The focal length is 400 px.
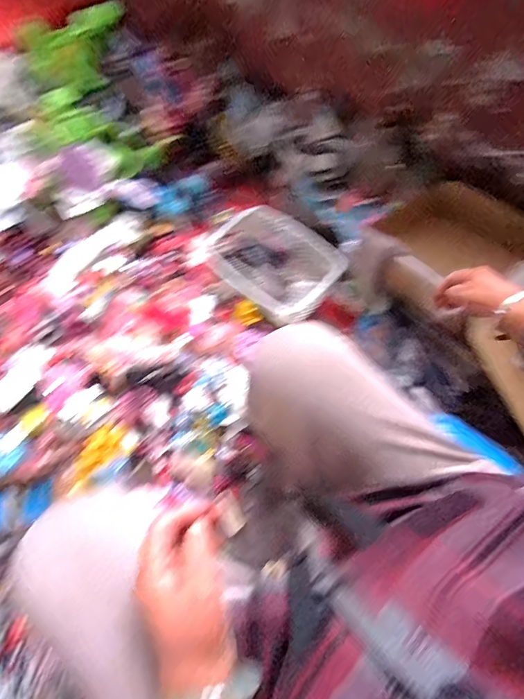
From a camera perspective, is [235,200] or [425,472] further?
[235,200]

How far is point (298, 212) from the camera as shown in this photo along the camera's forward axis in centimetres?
97.9

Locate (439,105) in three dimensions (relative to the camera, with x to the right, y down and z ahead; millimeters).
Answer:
(453, -624, 1012)

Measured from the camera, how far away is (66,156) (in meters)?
0.89

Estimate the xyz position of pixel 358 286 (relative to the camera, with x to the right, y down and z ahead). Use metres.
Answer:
(0.218, -0.143, 0.890)

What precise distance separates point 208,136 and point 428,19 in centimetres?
59.5

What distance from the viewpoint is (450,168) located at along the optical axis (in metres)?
1.13

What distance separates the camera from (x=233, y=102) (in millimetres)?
1109

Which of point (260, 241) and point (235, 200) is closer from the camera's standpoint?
point (260, 241)

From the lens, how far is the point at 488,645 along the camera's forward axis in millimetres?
173

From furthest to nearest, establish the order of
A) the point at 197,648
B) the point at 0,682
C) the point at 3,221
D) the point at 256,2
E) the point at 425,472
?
the point at 256,2
the point at 3,221
the point at 0,682
the point at 425,472
the point at 197,648

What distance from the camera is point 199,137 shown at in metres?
1.14

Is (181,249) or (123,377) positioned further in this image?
(181,249)

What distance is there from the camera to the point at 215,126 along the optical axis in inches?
44.52

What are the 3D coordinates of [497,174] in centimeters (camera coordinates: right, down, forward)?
(62.4, -46.4, 104.9)

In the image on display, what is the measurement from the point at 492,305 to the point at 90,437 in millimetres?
699

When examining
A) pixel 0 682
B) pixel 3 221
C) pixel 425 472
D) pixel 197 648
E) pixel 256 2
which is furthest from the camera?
pixel 256 2

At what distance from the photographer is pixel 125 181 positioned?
976 mm

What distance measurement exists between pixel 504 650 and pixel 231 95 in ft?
4.14

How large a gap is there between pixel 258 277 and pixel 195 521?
734mm

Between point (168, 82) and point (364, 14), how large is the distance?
0.51 m

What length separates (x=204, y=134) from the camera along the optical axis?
1134 millimetres

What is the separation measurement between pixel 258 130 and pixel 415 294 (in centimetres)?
71.1
